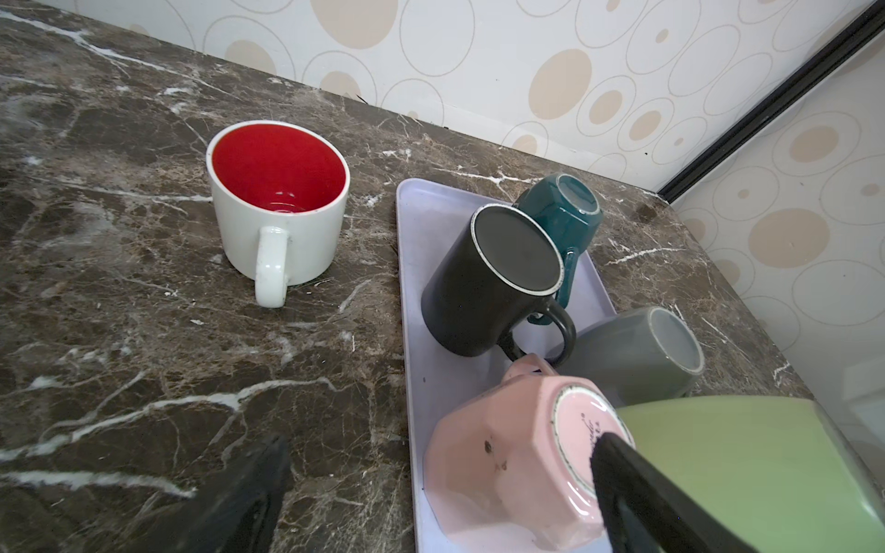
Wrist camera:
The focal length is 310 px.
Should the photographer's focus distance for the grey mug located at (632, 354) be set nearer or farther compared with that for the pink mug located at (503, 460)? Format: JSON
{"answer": "farther"}
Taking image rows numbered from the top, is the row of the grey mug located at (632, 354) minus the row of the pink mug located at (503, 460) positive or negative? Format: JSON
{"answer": "negative"}
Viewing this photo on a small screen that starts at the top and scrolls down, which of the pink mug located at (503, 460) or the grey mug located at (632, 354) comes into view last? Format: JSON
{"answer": "the pink mug"}
